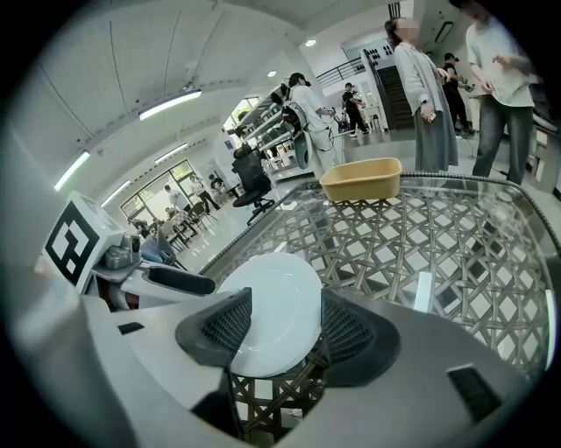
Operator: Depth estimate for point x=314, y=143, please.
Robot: 1.4 metres
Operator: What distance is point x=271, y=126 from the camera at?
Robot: 2.6 metres
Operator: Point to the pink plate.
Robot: not in view
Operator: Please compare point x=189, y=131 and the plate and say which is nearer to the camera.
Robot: the plate
